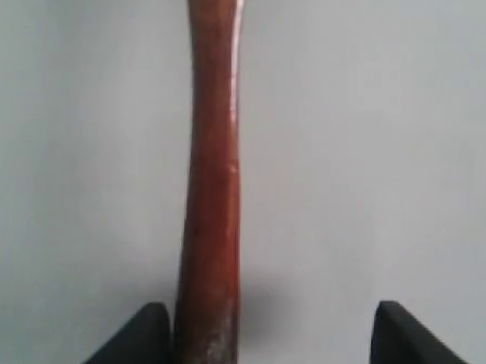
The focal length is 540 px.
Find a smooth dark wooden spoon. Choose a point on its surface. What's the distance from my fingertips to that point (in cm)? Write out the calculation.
Where the fingertips would meet: pixel (271, 348), depth ≈ 12.0 cm
Smooth dark wooden spoon: pixel (206, 316), depth ≈ 10.7 cm
Ahead = object depth - fingertip depth = 10.7 - 12.0 = -1.3 cm
Right of the fingertips ≈ -1.3 cm
Down from the fingertips ≈ -1.0 cm
Distance = √(ahead² + right² + down²) = √((-1.3)² + (-1.3)² + (-1.0)²) = 2.1 cm
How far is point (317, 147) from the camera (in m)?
0.12
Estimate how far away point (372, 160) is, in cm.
12.1
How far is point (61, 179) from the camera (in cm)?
12.2
